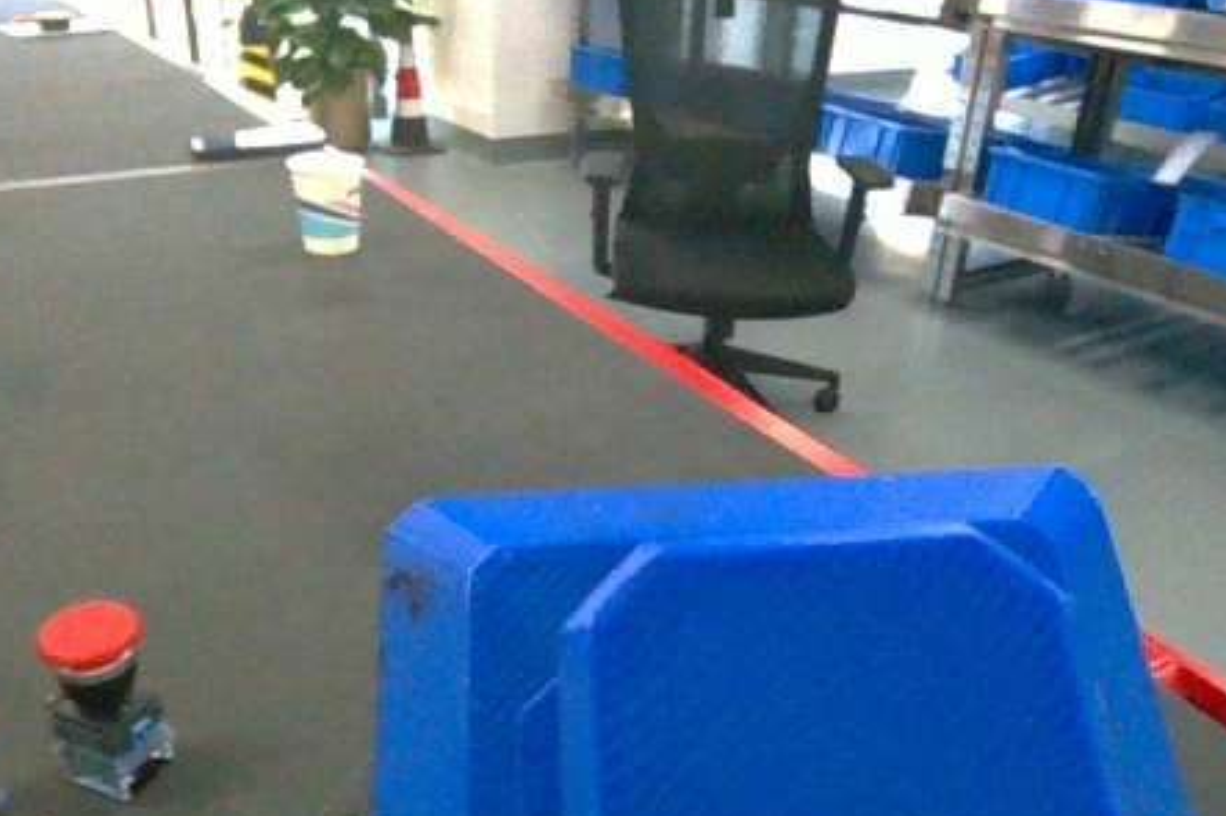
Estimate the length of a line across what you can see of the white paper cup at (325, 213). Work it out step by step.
Real size ≈ 10.4 cm
Opposite edges: (325, 147), (325, 255)
Size in the image = 255 − 147 = 108 px
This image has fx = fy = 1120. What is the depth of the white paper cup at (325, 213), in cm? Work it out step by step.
Depth = focal length × real size ÷ size in the image = 1120 × 10.4 ÷ 108 = 107.9 cm
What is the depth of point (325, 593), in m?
0.606
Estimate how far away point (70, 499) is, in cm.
68.1
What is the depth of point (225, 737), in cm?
49.7
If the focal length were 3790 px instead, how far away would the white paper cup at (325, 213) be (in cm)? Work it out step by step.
Depth = focal length × real size ÷ size in the image = 3790 × 10.4 ÷ 108 = 365.0 cm
